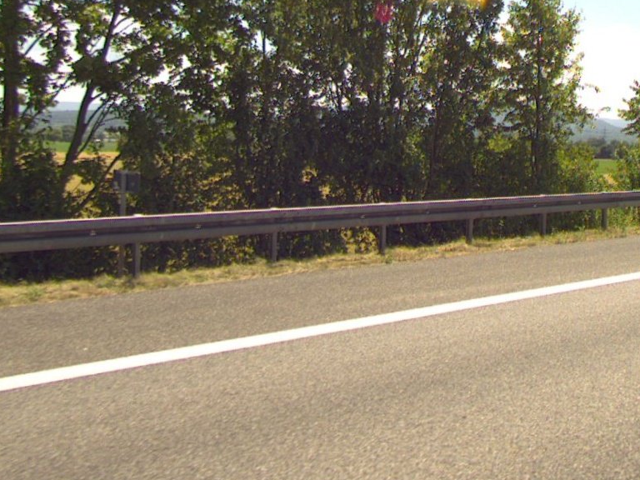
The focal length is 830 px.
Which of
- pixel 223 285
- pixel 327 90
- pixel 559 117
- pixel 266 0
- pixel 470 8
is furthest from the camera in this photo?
pixel 559 117

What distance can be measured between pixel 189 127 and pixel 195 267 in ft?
16.4

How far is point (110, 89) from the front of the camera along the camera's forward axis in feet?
46.1

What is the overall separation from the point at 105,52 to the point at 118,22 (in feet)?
2.65

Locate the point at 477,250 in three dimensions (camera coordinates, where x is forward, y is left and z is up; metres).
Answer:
(12.23, -2.36, -0.15)

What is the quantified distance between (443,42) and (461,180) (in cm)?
341

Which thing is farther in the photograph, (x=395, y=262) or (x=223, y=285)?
(x=395, y=262)

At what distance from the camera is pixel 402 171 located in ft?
55.0

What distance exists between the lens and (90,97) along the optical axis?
14693mm

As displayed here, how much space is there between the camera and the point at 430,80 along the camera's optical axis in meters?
18.8

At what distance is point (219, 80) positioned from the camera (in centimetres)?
1473

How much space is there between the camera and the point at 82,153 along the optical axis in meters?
14.3

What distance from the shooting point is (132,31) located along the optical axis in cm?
1389

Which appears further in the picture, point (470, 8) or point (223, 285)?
point (470, 8)

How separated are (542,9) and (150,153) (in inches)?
432

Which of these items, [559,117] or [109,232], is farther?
[559,117]

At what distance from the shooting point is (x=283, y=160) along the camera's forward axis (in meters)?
14.6

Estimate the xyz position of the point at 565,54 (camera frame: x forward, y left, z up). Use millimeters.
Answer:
(19411, -5949, 4288)

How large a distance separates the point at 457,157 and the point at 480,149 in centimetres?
255

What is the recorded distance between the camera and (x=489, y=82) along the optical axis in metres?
18.0

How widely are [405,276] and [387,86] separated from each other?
7980 mm

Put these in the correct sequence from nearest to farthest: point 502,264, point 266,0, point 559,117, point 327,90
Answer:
point 502,264 → point 266,0 → point 327,90 → point 559,117

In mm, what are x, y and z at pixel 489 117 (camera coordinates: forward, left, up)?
(18154, -3795, 2611)
